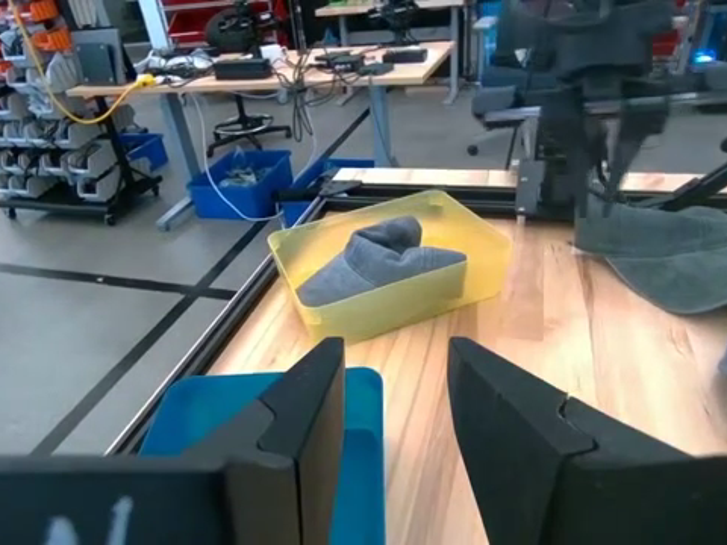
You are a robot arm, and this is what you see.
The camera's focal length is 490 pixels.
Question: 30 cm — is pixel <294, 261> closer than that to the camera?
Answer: no

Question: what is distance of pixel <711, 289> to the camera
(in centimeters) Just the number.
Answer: 52.2

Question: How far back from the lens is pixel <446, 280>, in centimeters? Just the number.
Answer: 53.5

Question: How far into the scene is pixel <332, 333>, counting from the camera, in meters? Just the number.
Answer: 0.527

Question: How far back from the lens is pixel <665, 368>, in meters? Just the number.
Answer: 0.473

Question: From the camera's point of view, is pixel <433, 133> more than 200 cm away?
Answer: yes

